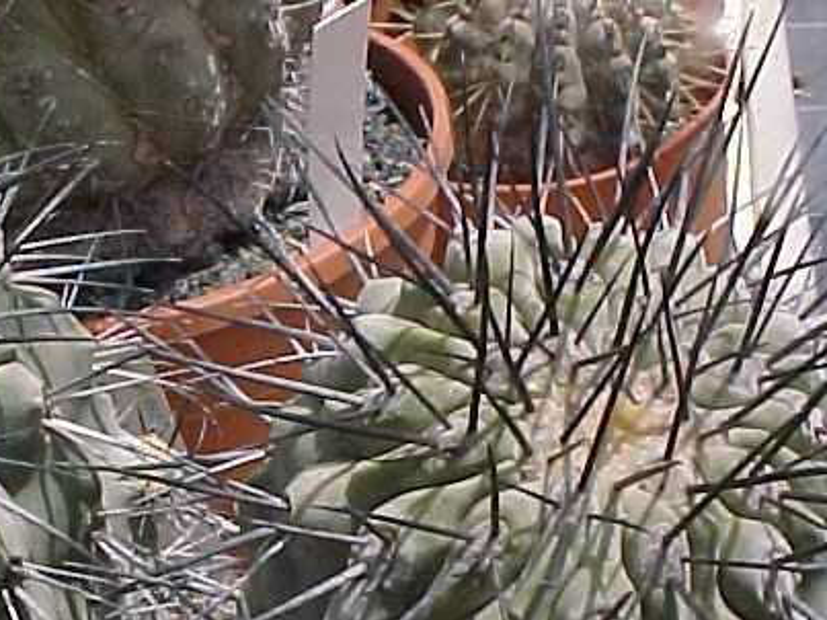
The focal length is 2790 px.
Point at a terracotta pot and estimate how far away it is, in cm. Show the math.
Position in the image: (276, 311)
Opposite edges: (177, 430), (444, 93)
Size in pixels = √((444 − 177)² + (430 − 93)²) = 430 px
Real size ≈ 12.0 cm
Distance = focal length × real size / size in pixels = 2790 × 12.0 / 430 = 77.9 cm
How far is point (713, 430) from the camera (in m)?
0.555
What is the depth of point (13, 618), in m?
0.596
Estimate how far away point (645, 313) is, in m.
0.568
